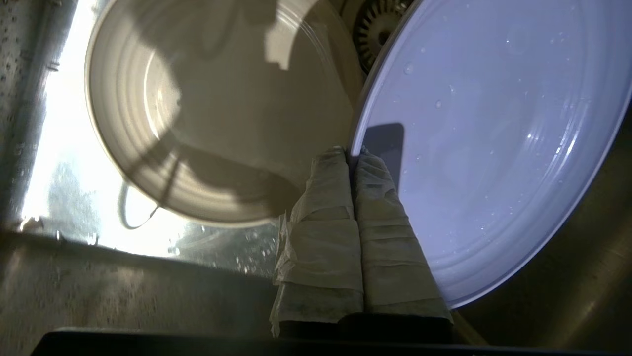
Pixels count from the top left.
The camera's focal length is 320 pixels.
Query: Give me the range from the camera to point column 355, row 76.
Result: The depth of point column 355, row 76 is 0.285 metres.
